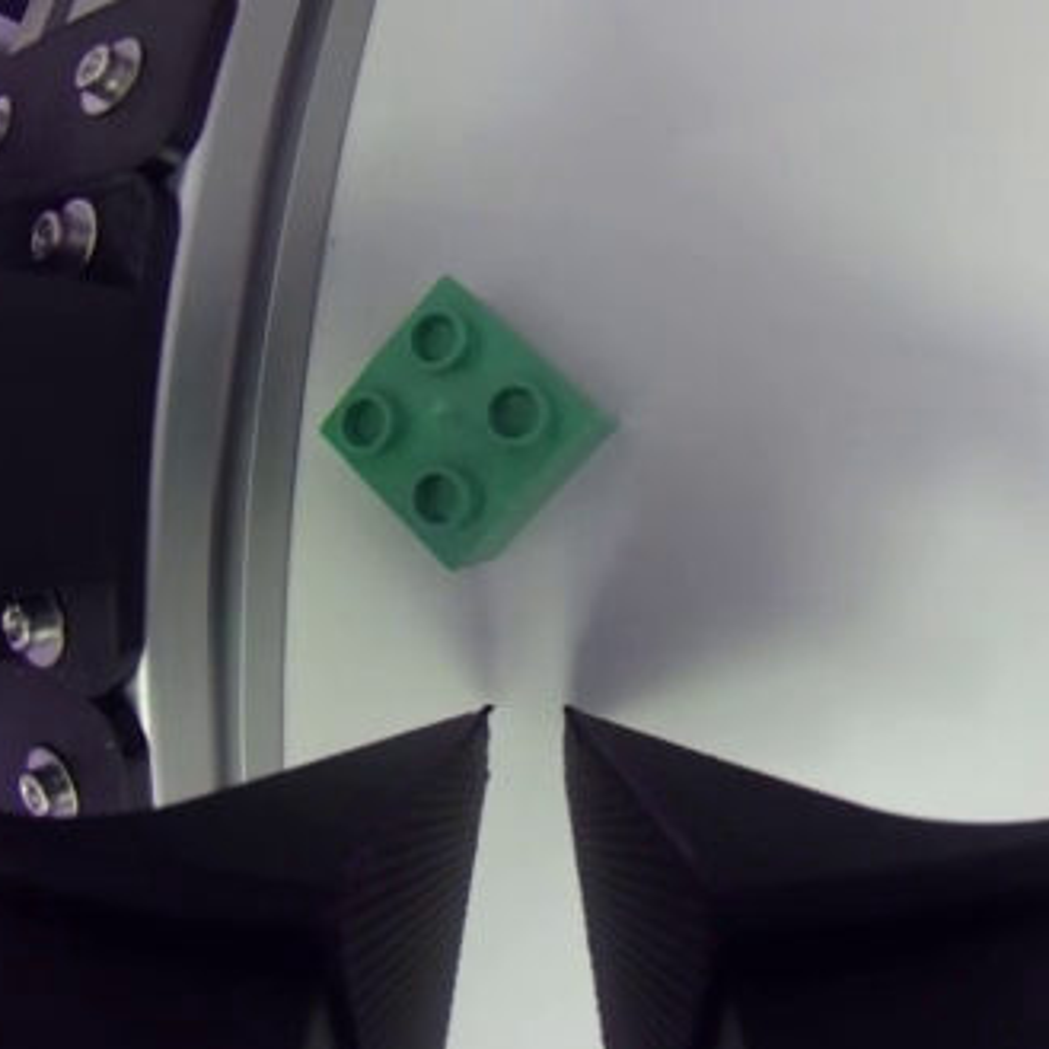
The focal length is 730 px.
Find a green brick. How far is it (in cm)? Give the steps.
Location: (463, 419)
Edges: (388, 505), (531, 347)
Size in the image = sqrt((531 - 388)**2 + (505 - 347)**2) = 213 px
True size ~ 3.2 cm
Distance from the camera = focal length * true size / size in the image = 730 * 3.2 / 213 = 11.0 cm
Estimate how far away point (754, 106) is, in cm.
10.5
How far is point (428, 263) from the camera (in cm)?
12.2
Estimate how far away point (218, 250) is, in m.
0.10
